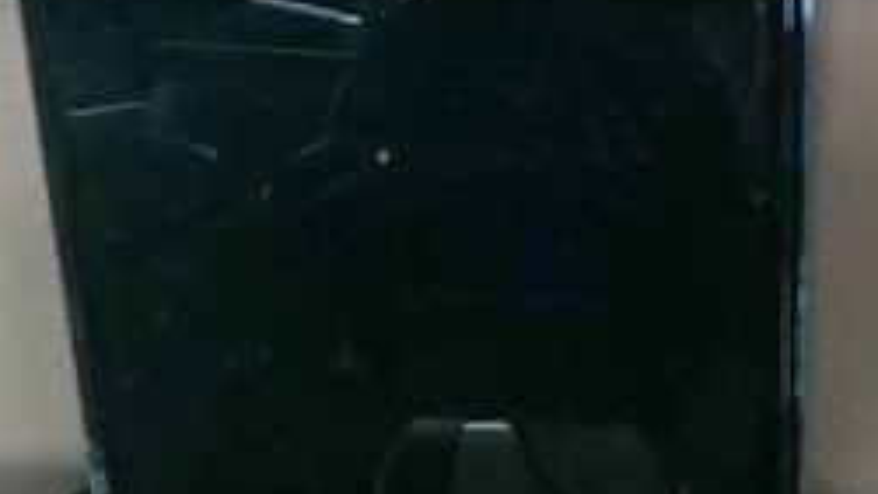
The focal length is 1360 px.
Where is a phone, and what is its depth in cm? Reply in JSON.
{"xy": [425, 110], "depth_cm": 11.7}
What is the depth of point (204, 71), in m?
0.12
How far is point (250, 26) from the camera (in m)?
0.12
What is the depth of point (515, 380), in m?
0.12
